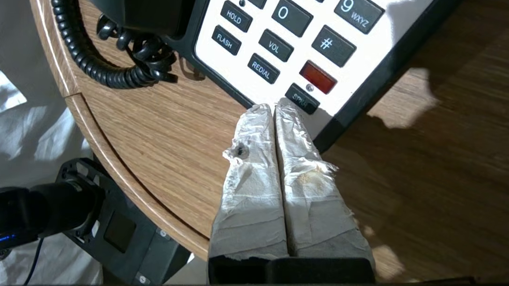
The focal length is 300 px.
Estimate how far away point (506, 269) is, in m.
0.130
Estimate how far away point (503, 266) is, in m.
0.130
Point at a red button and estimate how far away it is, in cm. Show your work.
Pixel: (318, 76)
Edges: (303, 66), (332, 88)
Span in pixels = sqrt((332 - 303)**2 + (88 - 66)**2) = 36 px
Actual span ~ 1.4 cm
Depth = focal length * actual span / span in pixels = 300 * 1.4 / 36 = 11.7 cm
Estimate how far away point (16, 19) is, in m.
0.474
